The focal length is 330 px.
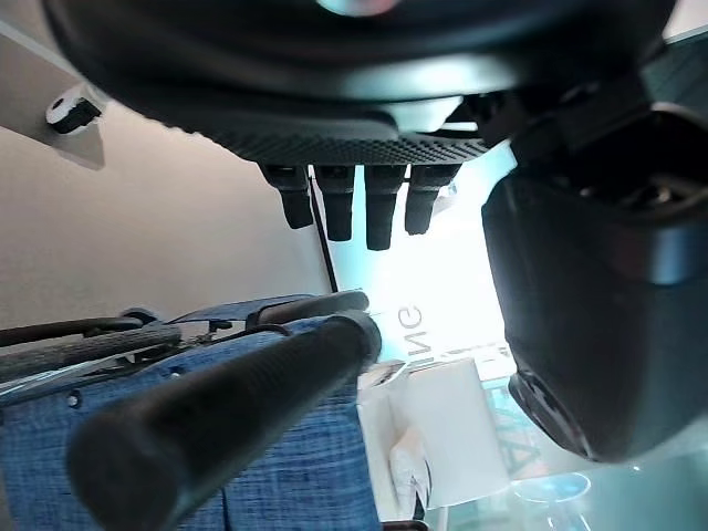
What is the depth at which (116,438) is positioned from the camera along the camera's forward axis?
0.202 ft

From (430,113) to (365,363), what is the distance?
0.108 metres

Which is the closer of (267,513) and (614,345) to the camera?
(614,345)

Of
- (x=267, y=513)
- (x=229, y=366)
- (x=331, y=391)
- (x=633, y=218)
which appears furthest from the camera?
(x=267, y=513)

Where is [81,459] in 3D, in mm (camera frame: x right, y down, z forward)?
(-54, 34, 61)

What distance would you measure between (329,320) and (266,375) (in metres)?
0.051

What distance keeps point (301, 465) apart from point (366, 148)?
7.28 inches

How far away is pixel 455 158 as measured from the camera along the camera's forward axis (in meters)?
0.089

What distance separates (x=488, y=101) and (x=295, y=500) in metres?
0.216

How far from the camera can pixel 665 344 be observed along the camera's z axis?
48 mm

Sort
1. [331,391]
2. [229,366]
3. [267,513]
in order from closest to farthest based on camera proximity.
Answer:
[229,366], [331,391], [267,513]

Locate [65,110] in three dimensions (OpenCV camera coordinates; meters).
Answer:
(-0.635, -0.346, 0.681)

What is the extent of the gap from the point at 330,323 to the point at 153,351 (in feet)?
1.075

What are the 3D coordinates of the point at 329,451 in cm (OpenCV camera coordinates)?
(-2.4, 9.9, 18.8)

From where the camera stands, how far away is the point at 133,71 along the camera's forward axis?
0.044 m

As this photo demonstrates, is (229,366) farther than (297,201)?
No

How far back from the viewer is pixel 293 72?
0.045 metres

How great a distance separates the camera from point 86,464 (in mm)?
61

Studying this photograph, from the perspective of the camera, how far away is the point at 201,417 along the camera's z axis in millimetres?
71

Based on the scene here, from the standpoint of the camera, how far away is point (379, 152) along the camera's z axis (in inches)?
3.00

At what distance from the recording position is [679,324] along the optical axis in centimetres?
4.6

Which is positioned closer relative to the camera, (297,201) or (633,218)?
(633,218)

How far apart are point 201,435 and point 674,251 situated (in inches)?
3.40
